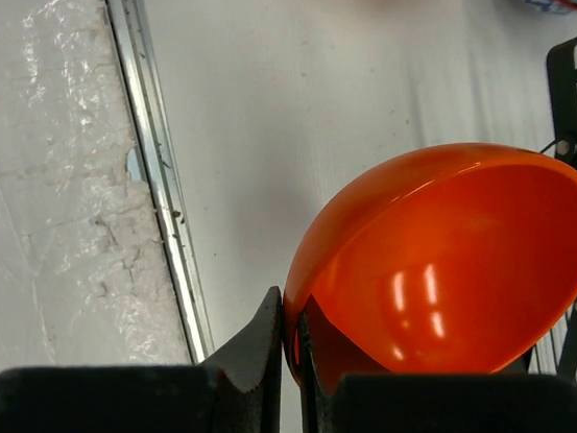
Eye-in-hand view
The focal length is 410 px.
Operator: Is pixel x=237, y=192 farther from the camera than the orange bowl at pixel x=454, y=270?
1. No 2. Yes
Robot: 2. Yes
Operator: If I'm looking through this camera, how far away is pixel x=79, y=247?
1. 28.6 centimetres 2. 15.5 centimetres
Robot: 1. 28.6 centimetres
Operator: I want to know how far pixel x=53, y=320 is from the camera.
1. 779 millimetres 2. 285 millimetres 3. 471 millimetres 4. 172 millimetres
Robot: 2. 285 millimetres
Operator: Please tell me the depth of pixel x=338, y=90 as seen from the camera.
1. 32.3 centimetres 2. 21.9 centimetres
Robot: 1. 32.3 centimetres
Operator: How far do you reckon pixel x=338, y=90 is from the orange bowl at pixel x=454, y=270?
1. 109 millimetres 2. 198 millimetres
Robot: 2. 198 millimetres
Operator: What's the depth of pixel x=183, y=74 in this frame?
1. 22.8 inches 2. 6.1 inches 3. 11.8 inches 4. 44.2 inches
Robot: 3. 11.8 inches
